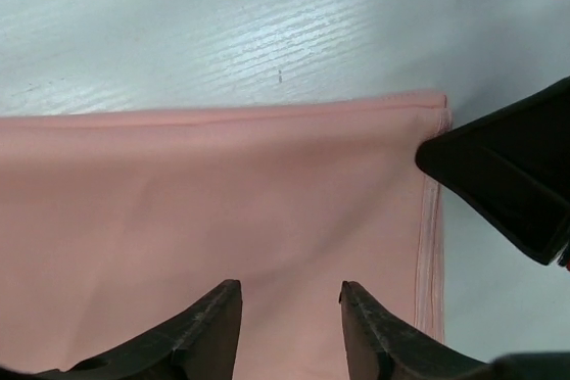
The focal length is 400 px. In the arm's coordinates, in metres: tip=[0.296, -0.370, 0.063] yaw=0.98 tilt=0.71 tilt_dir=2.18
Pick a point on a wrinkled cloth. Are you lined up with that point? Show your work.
Wrinkled cloth: pixel (113, 217)
Spot straight below the gripper: (265, 254)
Error right in the picture ~ -0.066 m
Error up in the picture ~ 0.022 m
Picture right, in the arm's axes = (cos(yaw), sin(yaw)) = (cos(0.98), sin(0.98)) = (0.557, 0.830)
Picture up, in the arm's axes = (-sin(yaw), cos(yaw)) = (-0.830, 0.557)
Move = error right * picture right + error up * picture up = -0.066 * (0.557, 0.830) + 0.022 * (-0.830, 0.557) = (-0.055, -0.043) m
Target = tip + move = (0.296, -0.370) + (-0.055, -0.043) = (0.241, -0.413) m
Length of the move = sqrt((-0.055)**2 + (-0.043)**2) = 0.070 m
Lined up (within 0.02 m)? 0.070 >= 0.02, so no
